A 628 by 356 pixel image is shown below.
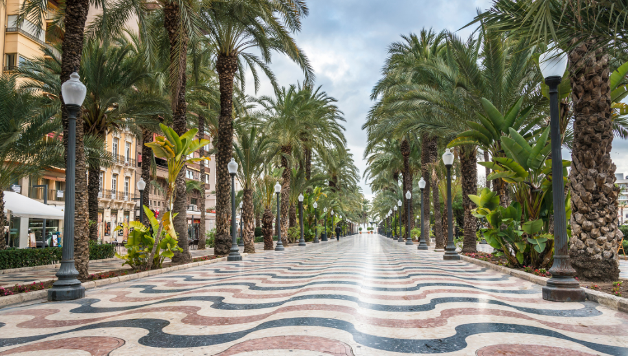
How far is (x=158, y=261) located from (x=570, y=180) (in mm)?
10797

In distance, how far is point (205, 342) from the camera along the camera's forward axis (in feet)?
14.2

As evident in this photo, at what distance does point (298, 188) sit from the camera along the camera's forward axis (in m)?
29.1

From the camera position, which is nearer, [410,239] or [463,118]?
[463,118]

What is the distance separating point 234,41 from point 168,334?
14820mm

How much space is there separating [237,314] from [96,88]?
12792 mm

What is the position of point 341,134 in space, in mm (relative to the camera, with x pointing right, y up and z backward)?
(1970, 3083, -29891)

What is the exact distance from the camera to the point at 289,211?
103 feet

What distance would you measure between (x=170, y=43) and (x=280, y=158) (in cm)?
1894

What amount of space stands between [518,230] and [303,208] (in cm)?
2531

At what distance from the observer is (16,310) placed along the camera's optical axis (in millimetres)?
6840

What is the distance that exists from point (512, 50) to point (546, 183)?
23.2 ft

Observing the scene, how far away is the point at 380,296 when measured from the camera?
23.1 feet

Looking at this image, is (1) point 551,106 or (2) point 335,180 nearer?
(1) point 551,106

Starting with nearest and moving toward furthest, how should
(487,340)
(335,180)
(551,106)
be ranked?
(487,340)
(551,106)
(335,180)

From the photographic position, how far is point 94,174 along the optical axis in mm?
17047

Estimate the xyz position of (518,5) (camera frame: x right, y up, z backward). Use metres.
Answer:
(3.70, 3.12, -7.55)

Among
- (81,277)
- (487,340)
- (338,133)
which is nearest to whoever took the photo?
(487,340)

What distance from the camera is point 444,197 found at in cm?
2105

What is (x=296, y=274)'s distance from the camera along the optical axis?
35.2 ft

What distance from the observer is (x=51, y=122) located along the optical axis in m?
15.4

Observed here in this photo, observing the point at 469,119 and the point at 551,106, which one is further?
the point at 469,119

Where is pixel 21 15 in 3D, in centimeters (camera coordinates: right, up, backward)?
(-878, 486, -1252)
